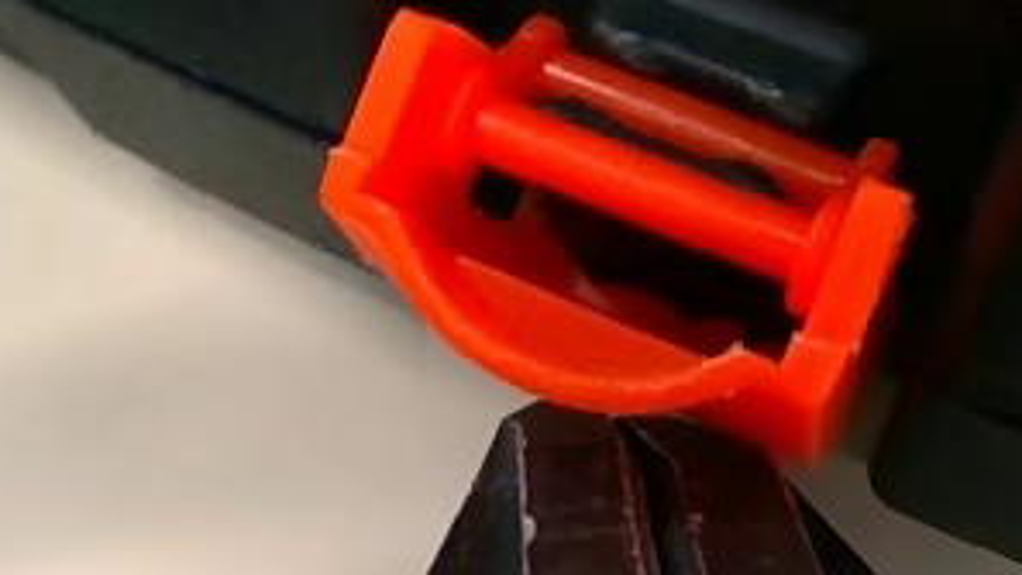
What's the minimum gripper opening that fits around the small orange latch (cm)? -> 1.7
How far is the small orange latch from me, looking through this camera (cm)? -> 7.1
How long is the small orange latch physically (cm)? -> 2.7
